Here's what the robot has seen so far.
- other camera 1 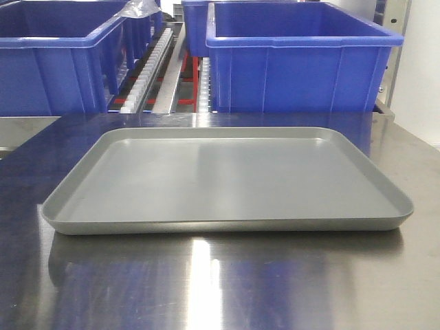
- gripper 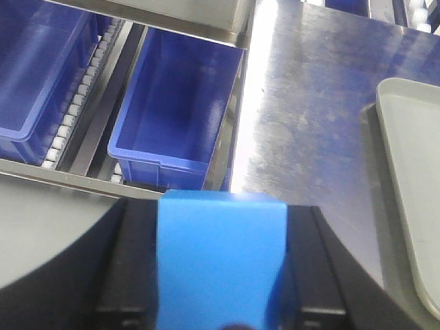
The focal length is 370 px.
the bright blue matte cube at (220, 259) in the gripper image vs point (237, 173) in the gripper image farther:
point (237, 173) in the gripper image
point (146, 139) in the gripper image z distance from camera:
938 millimetres
